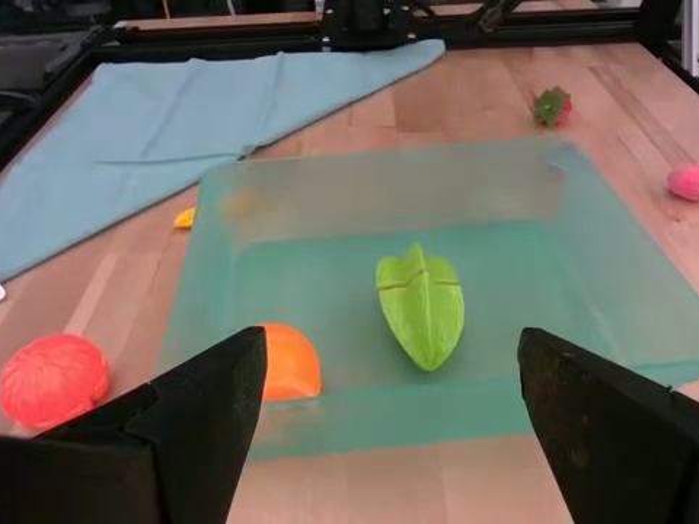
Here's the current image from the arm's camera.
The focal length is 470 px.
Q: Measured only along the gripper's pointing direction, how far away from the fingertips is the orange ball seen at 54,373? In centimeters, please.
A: 11.2cm.
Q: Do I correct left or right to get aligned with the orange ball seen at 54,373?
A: Left.
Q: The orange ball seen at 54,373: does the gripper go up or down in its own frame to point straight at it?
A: Down.
